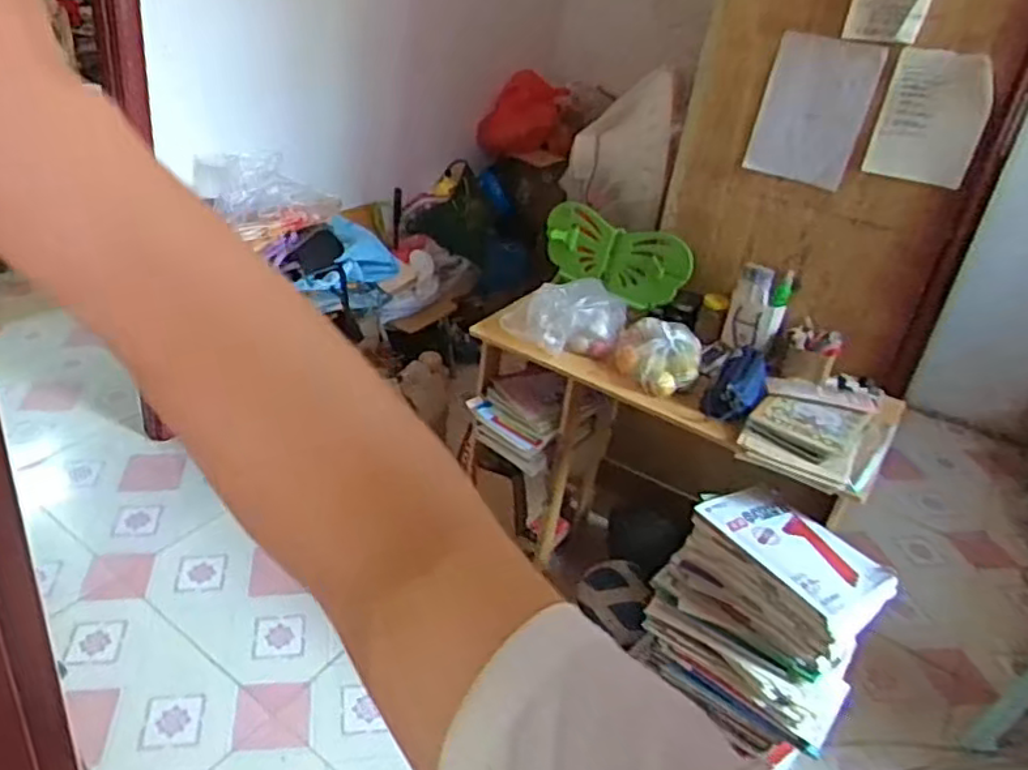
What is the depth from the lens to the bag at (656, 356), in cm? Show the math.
Opposite edges: (611, 356), (701, 356)
Real span parallel to the image plane ≈ 20.2 cm
Span in pixels = 701 - 611 = 90 px
Focal length ≈ 750 px
Depth = focal length · real span / span in pixels = 750 · 20.2 / 90 = 168.3 cm
